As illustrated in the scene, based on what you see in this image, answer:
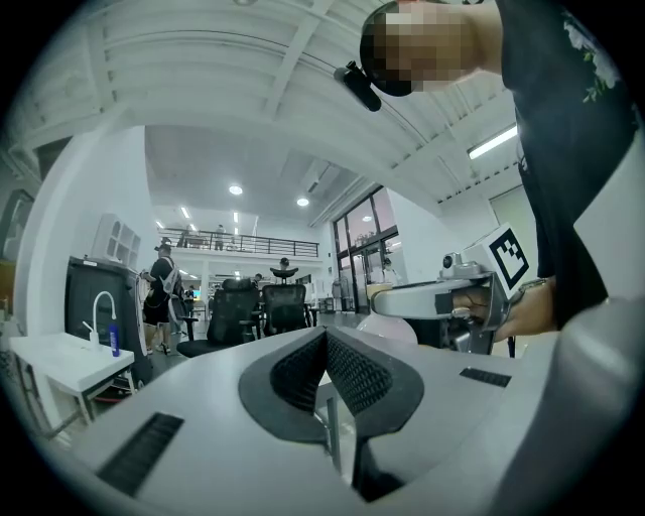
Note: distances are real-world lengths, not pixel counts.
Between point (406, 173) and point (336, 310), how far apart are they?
6.228 meters

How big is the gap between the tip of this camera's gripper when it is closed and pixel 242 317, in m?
1.752

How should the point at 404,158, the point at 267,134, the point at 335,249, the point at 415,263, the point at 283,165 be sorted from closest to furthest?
the point at 267,134 < the point at 404,158 < the point at 415,263 < the point at 283,165 < the point at 335,249

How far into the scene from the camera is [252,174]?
198.91 inches

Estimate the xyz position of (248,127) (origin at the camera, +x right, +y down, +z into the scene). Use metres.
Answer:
(-0.734, -1.301, 1.129)

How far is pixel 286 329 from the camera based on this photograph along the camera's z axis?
172.6 cm

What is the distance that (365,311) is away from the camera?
19.327 ft

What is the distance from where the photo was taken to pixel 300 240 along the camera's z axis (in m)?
7.880

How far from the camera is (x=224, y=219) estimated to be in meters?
7.128

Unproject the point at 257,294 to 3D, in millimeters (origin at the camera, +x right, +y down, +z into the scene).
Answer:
(-763, 413, 1670)

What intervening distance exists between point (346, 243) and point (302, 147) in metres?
5.675

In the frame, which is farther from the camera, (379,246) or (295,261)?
(295,261)

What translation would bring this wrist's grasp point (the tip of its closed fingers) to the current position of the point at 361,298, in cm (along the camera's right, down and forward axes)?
(158.3, 159.3, 602.8)

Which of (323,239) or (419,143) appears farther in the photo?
(323,239)

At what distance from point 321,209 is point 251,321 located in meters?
6.837

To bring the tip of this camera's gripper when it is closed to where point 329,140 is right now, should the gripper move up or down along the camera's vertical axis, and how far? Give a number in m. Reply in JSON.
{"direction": "up", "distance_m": 1.396}

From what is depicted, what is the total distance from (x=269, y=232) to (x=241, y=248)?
1.614 metres

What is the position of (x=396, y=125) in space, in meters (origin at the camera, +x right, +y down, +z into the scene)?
(0.891, -1.630, 1.387)

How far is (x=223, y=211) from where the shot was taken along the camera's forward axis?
662.1 cm

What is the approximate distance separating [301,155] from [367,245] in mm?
4079

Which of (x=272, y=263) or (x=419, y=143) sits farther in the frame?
(x=272, y=263)

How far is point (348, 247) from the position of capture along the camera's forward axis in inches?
266.97

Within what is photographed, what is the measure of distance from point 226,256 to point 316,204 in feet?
15.665

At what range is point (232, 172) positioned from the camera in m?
4.734

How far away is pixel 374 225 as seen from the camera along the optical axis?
18.345ft

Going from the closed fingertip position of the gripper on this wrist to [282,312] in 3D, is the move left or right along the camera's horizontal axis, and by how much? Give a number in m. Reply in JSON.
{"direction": "left", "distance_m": 0.507}

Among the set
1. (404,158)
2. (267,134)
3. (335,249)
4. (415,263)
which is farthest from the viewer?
(335,249)
